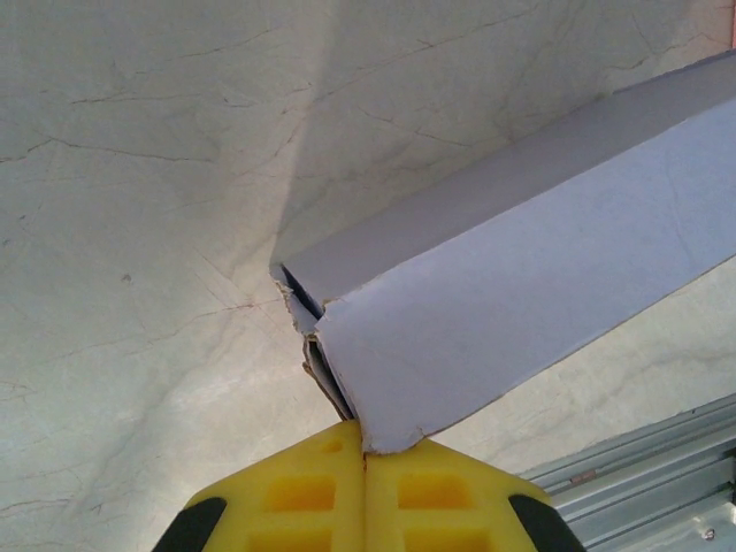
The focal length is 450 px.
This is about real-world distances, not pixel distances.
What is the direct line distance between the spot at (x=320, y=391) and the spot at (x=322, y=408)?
Going straight from the spot at (x=320, y=391) to the spot at (x=322, y=408) covers 1.0cm.
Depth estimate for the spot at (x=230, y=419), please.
From the lens, the spot at (x=230, y=419) is about 22.1cm away.
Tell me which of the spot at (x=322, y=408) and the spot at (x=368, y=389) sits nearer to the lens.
Between the spot at (x=322, y=408) and the spot at (x=368, y=389), the one more in the foreground is the spot at (x=368, y=389).
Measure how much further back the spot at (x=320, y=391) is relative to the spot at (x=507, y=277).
The range offset of the spot at (x=320, y=391) beyond the spot at (x=507, y=277) is 14.5cm.
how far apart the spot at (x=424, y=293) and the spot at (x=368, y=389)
The estimated distance from the spot at (x=368, y=389) to the spot at (x=424, y=293) is 2.0cm.
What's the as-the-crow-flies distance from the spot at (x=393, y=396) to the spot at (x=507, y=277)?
The spot at (x=393, y=396) and the spot at (x=507, y=277) sit about 3.1cm from each other.
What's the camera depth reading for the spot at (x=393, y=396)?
Along the camera's viewing axis, the spot at (x=393, y=396) is 7.8cm out.
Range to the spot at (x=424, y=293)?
Relative to the camera, the spot at (x=424, y=293) sits at a depth of 8.4cm.
